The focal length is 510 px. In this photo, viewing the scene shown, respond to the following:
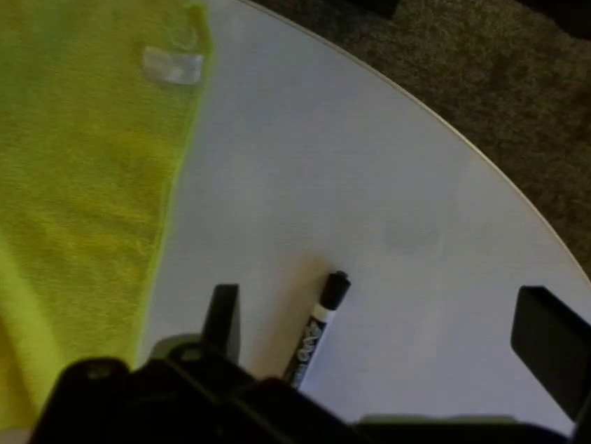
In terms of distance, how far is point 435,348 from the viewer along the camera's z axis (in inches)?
16.31

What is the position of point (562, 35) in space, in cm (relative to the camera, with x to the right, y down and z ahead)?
(53.1, -37.1, 104.4)

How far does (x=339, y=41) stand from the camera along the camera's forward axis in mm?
1044

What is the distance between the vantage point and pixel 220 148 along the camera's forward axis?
0.36 metres

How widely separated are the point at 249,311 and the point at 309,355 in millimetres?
59

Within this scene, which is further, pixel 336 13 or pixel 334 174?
pixel 336 13

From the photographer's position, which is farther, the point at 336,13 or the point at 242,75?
the point at 336,13

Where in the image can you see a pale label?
[172,66]

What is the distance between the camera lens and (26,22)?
330mm

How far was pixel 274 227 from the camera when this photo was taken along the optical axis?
0.38 m

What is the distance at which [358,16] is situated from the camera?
1.03 meters

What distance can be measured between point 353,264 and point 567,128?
90.9 cm

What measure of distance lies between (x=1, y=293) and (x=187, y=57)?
221 mm

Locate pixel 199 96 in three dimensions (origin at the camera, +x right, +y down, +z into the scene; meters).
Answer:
(-0.065, -0.085, 0.347)

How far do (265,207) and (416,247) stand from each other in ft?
0.38

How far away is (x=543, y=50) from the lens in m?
1.05

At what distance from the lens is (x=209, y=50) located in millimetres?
338

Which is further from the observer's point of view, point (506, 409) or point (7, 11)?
point (506, 409)
